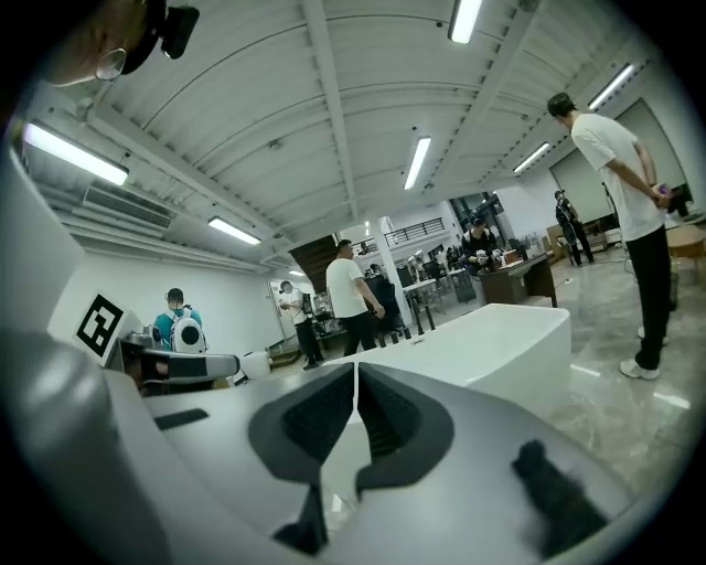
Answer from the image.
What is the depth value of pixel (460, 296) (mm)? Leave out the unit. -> 3666
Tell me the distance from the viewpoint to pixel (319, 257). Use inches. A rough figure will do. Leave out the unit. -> 195
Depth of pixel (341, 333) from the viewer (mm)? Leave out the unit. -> 3721
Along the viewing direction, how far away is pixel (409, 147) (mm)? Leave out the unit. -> 2181
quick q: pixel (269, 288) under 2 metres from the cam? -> Nope.
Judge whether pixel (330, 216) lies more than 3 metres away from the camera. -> Yep.
